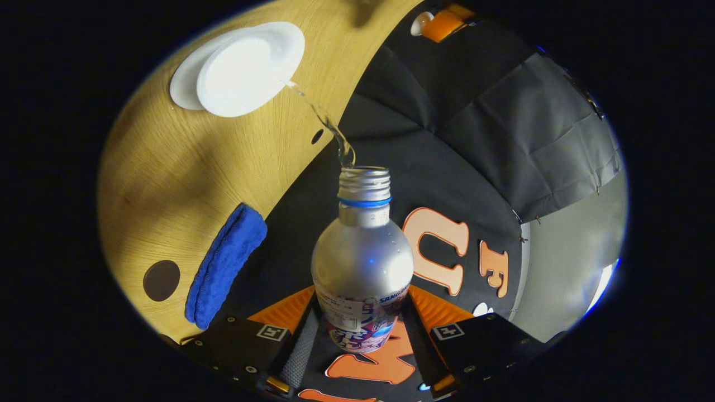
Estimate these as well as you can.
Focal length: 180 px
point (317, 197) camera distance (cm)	48.8
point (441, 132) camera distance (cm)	64.0
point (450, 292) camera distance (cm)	42.6
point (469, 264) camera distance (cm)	50.1
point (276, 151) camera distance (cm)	31.1
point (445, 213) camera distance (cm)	54.6
